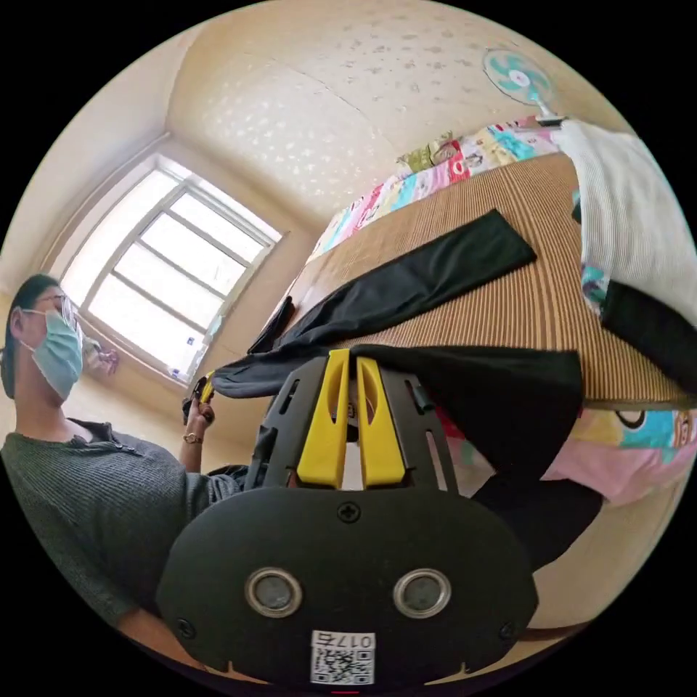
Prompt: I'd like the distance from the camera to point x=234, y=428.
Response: Somewhere near 1.71 m.

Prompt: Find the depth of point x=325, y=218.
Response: The camera is 1.82 m from point x=325, y=218.

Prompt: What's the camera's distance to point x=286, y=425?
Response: 0.07 m or so.

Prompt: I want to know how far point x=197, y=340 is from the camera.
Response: Roughly 1.60 m.

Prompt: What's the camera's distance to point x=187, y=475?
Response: Approximately 0.25 m.

